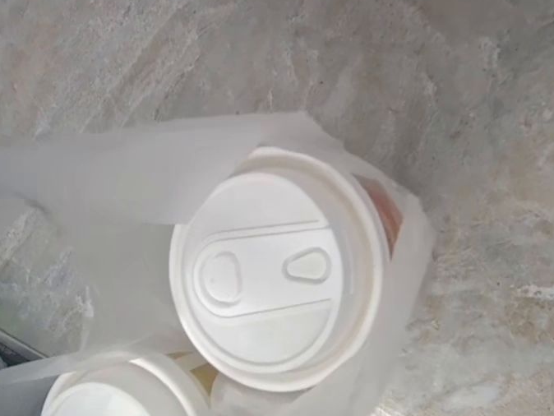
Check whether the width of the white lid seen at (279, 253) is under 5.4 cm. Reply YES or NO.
NO

